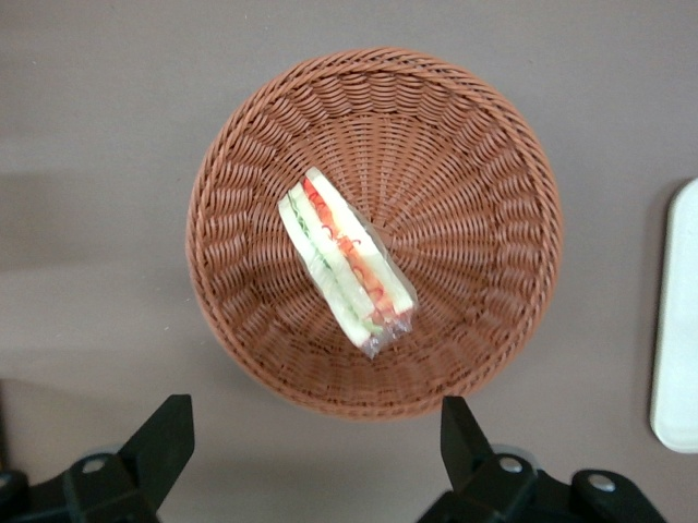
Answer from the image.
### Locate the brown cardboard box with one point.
This photo doesn't show any brown cardboard box.

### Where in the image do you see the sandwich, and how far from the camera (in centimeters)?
(x=348, y=259), 28.4 cm

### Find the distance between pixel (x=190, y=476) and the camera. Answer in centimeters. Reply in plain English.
Seen from the camera, pixel (x=190, y=476) lies at a depth of 42.6 cm.

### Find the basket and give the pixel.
(x=480, y=165)

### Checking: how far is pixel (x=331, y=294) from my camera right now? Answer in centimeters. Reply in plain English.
Seen from the camera, pixel (x=331, y=294) lies at a depth of 28.0 cm.

